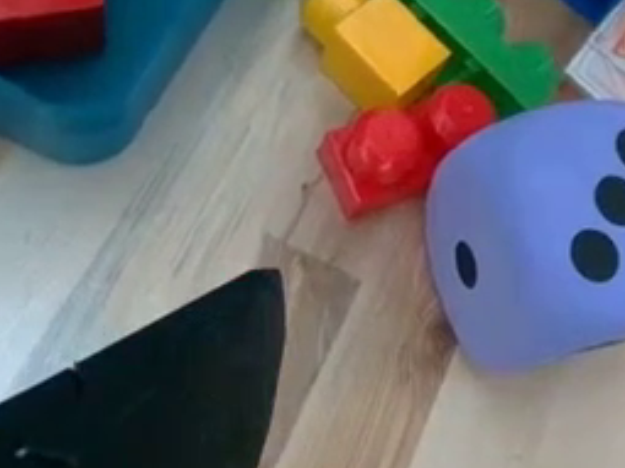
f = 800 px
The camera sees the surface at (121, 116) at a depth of 0.262 metres.
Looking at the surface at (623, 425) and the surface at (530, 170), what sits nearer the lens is the surface at (530, 170).
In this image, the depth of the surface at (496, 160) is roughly 0.248 metres.
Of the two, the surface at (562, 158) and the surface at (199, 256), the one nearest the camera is the surface at (562, 158).
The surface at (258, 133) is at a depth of 0.315 metres.
